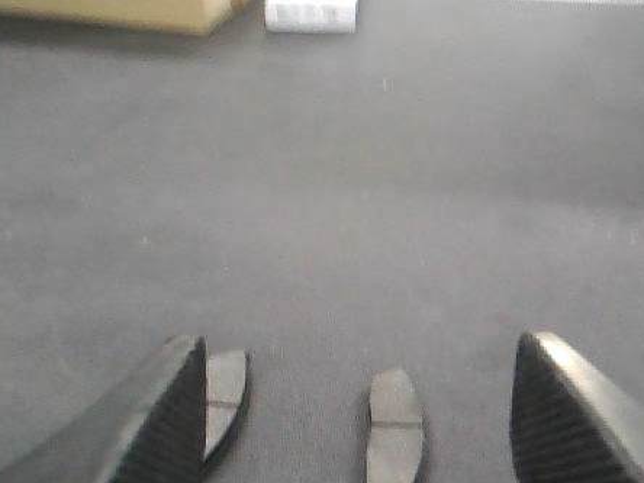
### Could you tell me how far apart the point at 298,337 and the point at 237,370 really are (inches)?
2.3 inches

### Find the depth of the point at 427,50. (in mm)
1026 millimetres

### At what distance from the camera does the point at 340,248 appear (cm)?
61.8 centimetres

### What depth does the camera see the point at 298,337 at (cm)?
52.8 centimetres

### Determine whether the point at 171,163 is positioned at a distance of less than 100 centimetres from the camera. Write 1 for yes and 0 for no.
1

